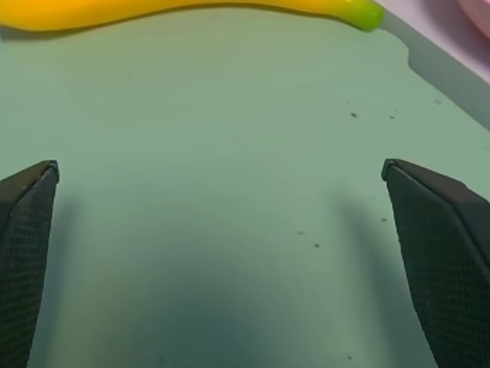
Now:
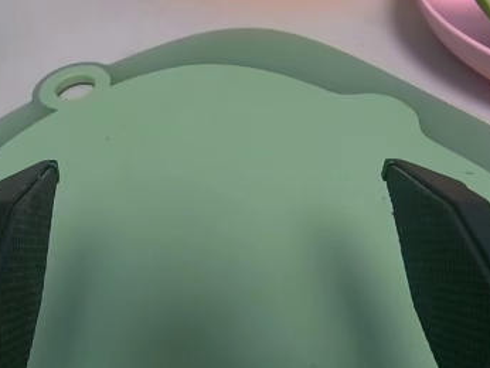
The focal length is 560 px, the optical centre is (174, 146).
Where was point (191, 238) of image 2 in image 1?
[160, 105]
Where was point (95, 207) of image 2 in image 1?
[84, 65]
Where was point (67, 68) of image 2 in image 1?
out of view
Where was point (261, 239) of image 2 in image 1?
[223, 118]
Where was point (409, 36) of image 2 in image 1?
out of view
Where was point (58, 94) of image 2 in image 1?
out of view
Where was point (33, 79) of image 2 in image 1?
out of view
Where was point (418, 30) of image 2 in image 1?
out of view
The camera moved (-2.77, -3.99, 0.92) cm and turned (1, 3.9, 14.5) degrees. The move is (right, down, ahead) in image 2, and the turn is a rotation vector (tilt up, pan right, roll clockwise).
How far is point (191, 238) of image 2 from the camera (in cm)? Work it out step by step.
Same point in image 1: (160, 105)
Lens distortion: small
Corrected for the turn = (160, 105) rotated by (-1, -3.9, -14.5) degrees = (114, 124)
Parallax in y = 124 − 238 = -114 px
Pixels from centre = 124 − 146 = -22 px
Depth = (focal length × move down − pixels from centre × move ahead) / parallax = (560 × (-3.99) − (-22) × 0.92) / (-114) = (-2234.4 − (-20.24)) / (-114) = -2214.16 / (-114) = 19.4 cm
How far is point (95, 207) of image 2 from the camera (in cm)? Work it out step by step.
Same point in image 1: (84, 65)
Lens distortion: small
Corrected for the turn = (84, 65) rotated by (-1, -3.9, -14.5) degrees = (29, 104)
Parallax in y = 104 − 207 = -103 px
Pixels from centre = 104 − 146 = -42 px
Depth = (focal length × move down − pixels from centre × move ahead) / parallax = (560 × (-3.99) − (-42) × 0.92) / (-103) = (-2234.4 − (-38.64)) / (-103) = -2195.76 / (-103) = 21.3 cm
